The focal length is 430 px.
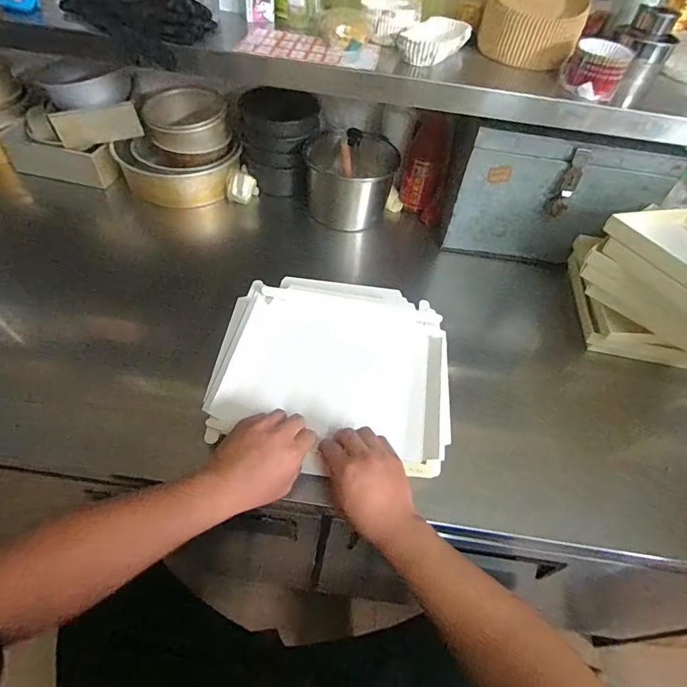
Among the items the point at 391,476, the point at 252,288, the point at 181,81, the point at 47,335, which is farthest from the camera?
the point at 47,335

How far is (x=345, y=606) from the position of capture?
1.120 metres

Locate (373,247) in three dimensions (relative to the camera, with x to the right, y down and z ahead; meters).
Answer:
(0.069, -0.220, 0.999)

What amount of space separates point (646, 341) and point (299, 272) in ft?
2.224

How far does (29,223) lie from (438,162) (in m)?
0.965

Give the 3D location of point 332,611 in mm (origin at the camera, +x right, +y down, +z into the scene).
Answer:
(-27, 690, 1120)

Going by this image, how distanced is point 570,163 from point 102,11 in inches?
30.12

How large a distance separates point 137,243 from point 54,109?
29.4 cm

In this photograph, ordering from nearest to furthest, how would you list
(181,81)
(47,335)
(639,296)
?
(639,296), (181,81), (47,335)

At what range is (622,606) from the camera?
1.029 meters

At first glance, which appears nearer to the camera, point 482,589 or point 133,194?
point 482,589

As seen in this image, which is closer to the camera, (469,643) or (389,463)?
(469,643)

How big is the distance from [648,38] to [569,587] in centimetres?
121.2

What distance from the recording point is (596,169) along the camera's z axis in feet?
2.369

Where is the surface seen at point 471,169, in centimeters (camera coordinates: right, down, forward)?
(21.9, -29.8, 74.5)

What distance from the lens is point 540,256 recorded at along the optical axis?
866 mm

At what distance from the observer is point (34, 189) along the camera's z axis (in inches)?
38.42

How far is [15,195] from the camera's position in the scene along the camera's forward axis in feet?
3.244

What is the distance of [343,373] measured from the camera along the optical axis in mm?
673

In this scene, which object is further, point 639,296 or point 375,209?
point 375,209

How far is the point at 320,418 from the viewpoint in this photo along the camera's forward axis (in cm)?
59.4

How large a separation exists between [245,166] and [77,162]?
1.104 ft

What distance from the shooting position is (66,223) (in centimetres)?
103.2
